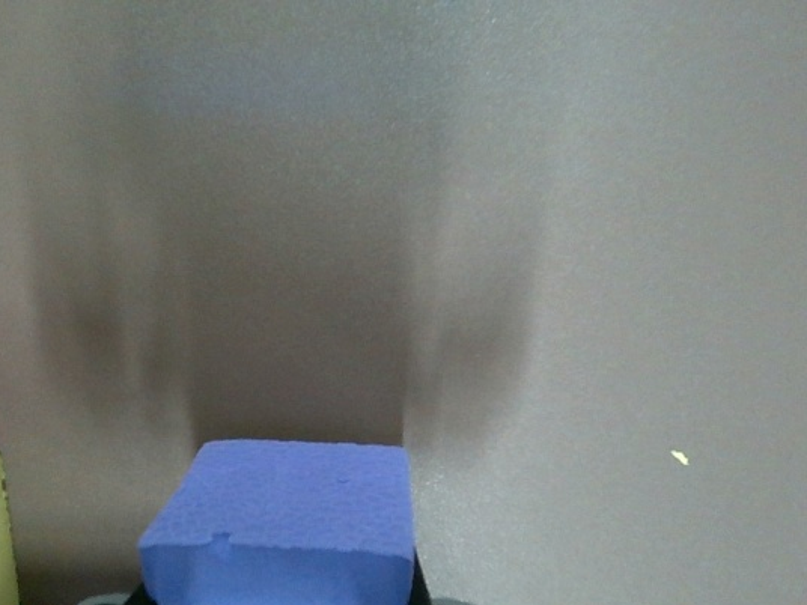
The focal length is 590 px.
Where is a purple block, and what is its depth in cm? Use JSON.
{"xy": [276, 557], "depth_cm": 11.6}
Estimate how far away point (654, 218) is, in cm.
15.6
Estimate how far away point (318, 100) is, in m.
0.156
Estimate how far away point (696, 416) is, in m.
0.168
